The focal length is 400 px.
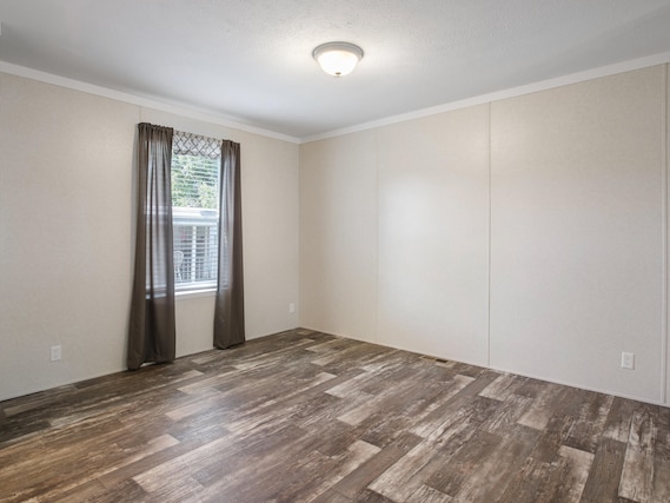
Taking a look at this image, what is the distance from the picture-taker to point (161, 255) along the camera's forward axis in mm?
3958

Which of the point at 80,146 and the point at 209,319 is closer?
the point at 80,146

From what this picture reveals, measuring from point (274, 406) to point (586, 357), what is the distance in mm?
2564

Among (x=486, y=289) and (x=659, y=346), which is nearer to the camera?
(x=659, y=346)

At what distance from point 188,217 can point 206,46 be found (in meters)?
1.97

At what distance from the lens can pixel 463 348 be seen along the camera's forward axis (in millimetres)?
4002

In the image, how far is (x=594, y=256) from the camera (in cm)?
321

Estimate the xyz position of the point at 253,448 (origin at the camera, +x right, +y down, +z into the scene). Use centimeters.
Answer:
(-49, 119, 244)

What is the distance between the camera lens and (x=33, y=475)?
7.08 ft

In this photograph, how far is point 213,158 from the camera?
176 inches

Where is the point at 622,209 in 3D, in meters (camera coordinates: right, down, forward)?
(2.24, -0.33, 3.08)

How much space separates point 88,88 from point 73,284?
5.57ft

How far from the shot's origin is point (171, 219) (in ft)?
13.1

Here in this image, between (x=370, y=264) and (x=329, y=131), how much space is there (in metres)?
1.78

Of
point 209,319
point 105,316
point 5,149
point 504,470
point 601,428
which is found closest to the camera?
point 504,470

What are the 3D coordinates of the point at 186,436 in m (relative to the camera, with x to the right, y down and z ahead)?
(-0.95, 1.18, 2.57)

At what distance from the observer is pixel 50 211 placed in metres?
3.33

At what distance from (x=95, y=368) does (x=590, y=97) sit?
4.82 meters

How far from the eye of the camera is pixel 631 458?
2.27 metres

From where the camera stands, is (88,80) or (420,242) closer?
(88,80)

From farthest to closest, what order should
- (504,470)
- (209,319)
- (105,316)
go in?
(209,319), (105,316), (504,470)

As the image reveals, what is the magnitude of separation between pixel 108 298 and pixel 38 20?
222 cm

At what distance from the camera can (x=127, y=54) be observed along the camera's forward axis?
2.95 metres
